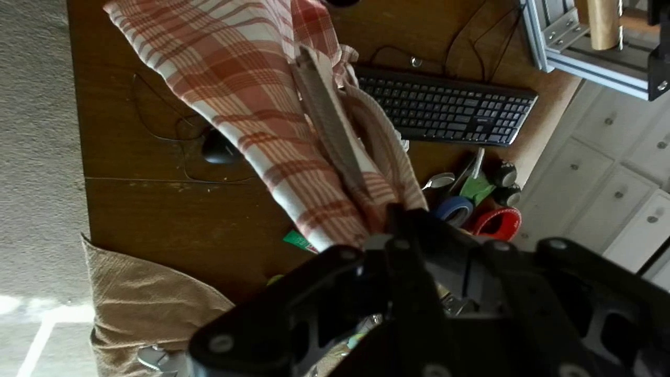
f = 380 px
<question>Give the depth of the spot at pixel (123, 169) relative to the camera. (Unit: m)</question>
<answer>0.678</answer>
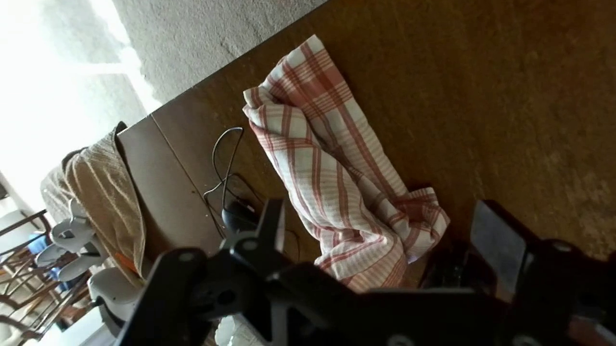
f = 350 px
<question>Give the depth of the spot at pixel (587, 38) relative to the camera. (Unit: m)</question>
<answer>0.266</answer>
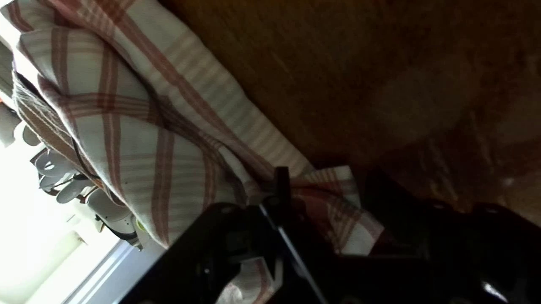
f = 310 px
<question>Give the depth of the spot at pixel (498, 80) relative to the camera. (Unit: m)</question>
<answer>0.096</answer>
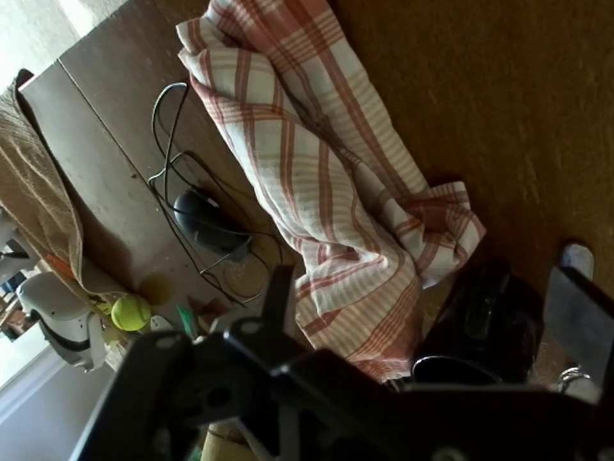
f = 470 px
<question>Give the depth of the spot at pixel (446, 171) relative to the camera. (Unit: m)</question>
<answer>0.346</answer>
